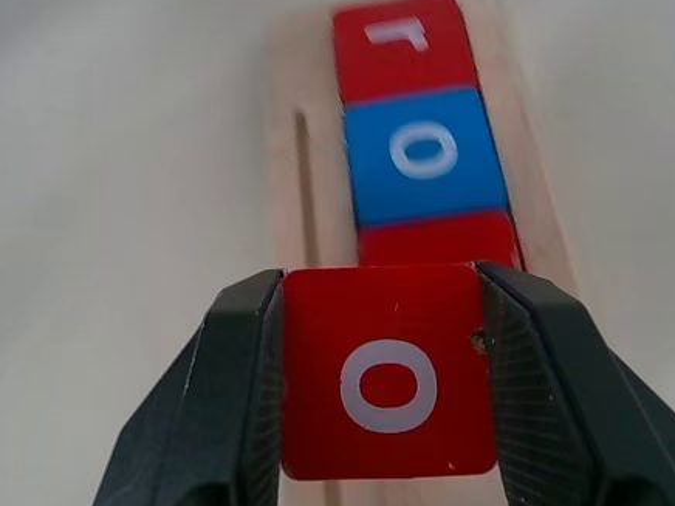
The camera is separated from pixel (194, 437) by 62 mm.
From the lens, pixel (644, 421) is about 62 mm away.
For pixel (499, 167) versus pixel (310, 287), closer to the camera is pixel (310, 287).
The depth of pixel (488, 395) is 92 mm.
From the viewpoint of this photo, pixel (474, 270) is 95 mm away.
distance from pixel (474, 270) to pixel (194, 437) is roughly 51 mm
